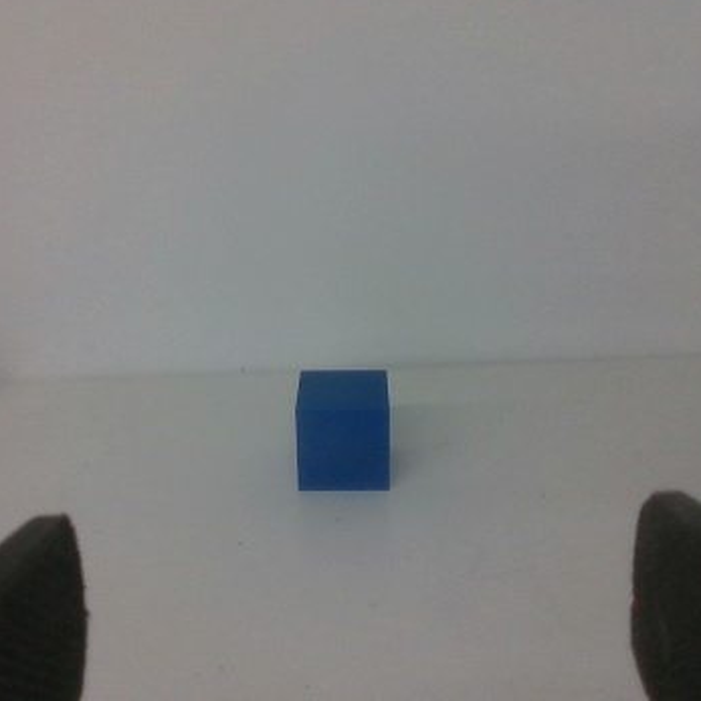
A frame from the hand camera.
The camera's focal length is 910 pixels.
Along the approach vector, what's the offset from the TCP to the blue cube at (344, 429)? 337 mm
